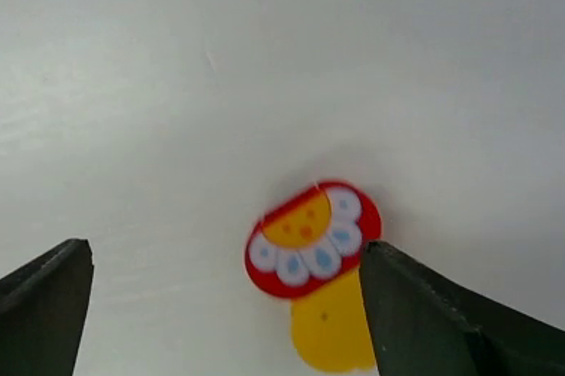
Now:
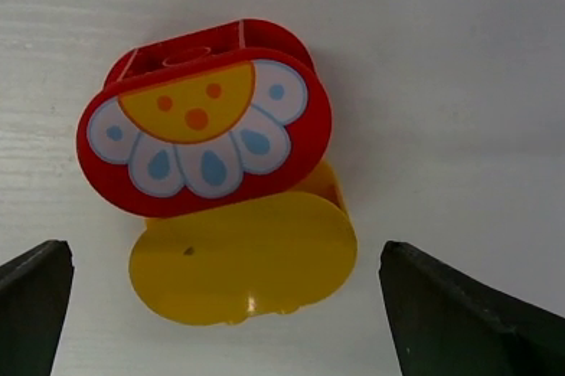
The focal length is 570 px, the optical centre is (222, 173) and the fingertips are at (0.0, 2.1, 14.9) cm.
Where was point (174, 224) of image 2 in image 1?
[310, 300]
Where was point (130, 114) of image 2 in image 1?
[270, 239]
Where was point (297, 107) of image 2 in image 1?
[357, 210]
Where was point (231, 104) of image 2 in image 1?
[321, 218]
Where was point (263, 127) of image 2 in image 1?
[343, 226]
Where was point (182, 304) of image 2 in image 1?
[329, 358]
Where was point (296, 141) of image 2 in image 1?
[363, 230]
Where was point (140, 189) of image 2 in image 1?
[285, 283]
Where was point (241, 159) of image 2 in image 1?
[336, 248]
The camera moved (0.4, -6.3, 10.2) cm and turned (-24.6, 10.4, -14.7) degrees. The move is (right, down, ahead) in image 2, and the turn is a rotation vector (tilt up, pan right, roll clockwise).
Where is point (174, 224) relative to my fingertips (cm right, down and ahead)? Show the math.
Same point in image 1: (310, 300)
Lens distortion: small
Without the rotation = (310, 300) rotated by (24.6, -10.4, 14.7) degrees = (202, 58)
Shift in y = 58 - 224 = -166 px
Pixels from centre = 58 - 173 = -115 px
Depth = (focal length × move down - pixels from centre × move ahead) / shift = (570 × (-6.3) - (-115) × 10.2) / (-166) = (-3591 - (-1173)) / (-166) = -2418 / (-166) = 14.6 cm
Right of the camera = (x - centre x) × depth / focal length = (174 - 222) × 14.6 / 570 = -1.2 cm
Down from the camera = (y - centre y) × depth / focal length = (224 - 173) × 14.6 / 570 = 1.3 cm
From the fingertips = (right, down, depth) - fingertips = (-1.2, 1.3, 14.6) - (0.0, 2.1, 14.9) = (-1.2, -0.8, -0.3) cm
Between the fingers? yes
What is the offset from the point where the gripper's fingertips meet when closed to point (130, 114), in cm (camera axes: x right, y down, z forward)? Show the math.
Same point in image 1: (270, 239)
Lens distortion: small
Without the rotation = (270, 239) rotated by (24.6, -10.4, 14.7) degrees = (179, -13)
Shift in y = -13 - 114 = -127 px
Pixels from centre = -13 - 173 = -186 px
Depth = (focal length × move down - pixels from centre × move ahead) / shift = (570 × (-6.3) - (-186) × 10.2) / (-127) = (-3591 - (-1897.2)) / (-127) = -1693.8 / (-127) = 13.3 cm
Right of the camera = (x - centre x) × depth / focal length = (130 - 222) × 13.3 / 570 = -2.1 cm
Down from the camera = (y - centre y) × depth / focal length = (114 - 173) × 13.3 / 570 = -1.4 cm
From the fingertips = (right, down, depth) - fingertips = (-2.1, -1.4, 13.3) - (0.0, 2.1, 14.9) = (-2.1, -3.5, -1.6) cm
Between the fingers? no
